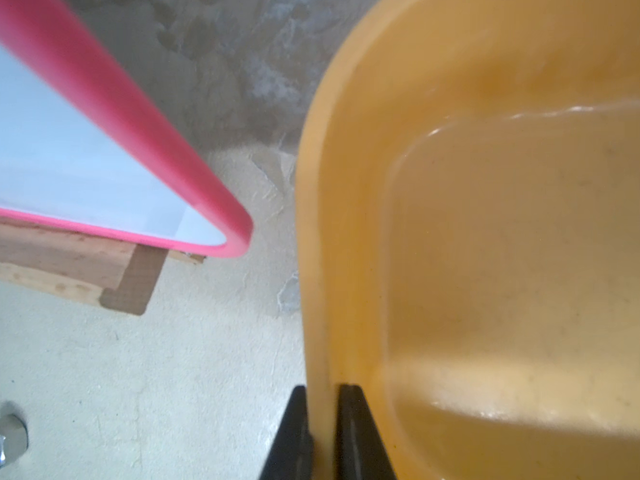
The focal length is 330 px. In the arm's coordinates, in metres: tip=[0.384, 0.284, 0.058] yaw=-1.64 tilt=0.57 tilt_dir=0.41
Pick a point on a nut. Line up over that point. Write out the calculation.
Nut: at (3, 436)
Going straight down, the gripper lands at: (353, 362)
Gap right in the image ≈ -0.229 m
Gap up in the image ≈ -0.074 m
Image right, in the arm's axes = (cos(yaw), sin(yaw)) = (cos(-1.64), sin(-1.64)) = (-0.069, -0.998)
Image up, in the arm's axes = (-sin(yaw), cos(yaw)) = (0.998, -0.069)
Move = gap right × image right + gap up × image up = -0.229 × (-0.069, -0.998) + (-0.074) × (0.998, -0.069) = (-0.058, 0.234) m
New position = tip + move = (0.384, 0.284) + (-0.058, 0.234) = (0.326, 0.518) m
Length of the move = √((-0.058)² + 0.234²) = 0.241 m
Lined up already (within 0.02 m)? 0.241 ≥ 0.02, so no
